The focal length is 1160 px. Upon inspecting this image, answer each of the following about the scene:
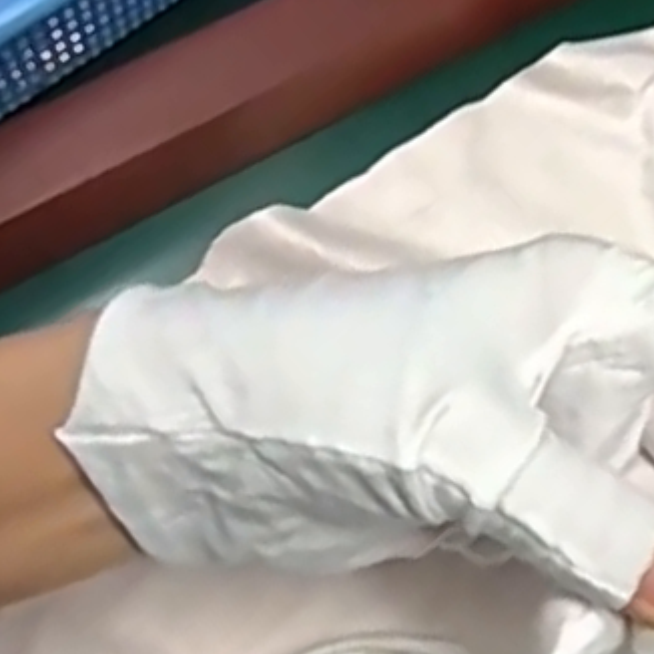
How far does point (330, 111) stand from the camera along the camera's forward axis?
33.5 cm

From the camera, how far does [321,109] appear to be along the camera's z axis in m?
0.333

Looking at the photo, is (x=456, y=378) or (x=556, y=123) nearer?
(x=456, y=378)

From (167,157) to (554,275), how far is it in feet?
0.427

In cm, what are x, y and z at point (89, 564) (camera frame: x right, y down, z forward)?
(-4.9, 4.8, 24.7)

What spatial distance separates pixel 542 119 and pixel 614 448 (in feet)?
0.480

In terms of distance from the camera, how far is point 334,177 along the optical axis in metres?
0.334

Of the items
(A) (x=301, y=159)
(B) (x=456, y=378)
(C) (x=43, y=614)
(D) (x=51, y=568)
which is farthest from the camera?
(A) (x=301, y=159)

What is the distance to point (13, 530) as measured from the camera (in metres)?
0.244

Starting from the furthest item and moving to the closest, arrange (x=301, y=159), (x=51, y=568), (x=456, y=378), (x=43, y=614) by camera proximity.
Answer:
(x=301, y=159)
(x=43, y=614)
(x=51, y=568)
(x=456, y=378)

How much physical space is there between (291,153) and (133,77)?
5.6 cm

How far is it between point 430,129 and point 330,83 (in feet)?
0.118

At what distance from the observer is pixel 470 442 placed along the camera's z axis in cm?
18.7

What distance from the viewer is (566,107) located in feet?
1.108

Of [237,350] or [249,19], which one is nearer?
[237,350]

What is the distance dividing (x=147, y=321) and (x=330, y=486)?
4.9 cm

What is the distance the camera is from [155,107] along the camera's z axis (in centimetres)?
30.1

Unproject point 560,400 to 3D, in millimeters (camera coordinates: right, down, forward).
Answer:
(44, 13, 217)

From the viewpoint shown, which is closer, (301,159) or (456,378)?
(456,378)

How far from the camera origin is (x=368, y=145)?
0.337 m

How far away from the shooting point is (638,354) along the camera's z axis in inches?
8.18

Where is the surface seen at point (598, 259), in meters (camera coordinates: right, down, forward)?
(0.051, -0.013, 0.213)

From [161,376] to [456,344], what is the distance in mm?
56
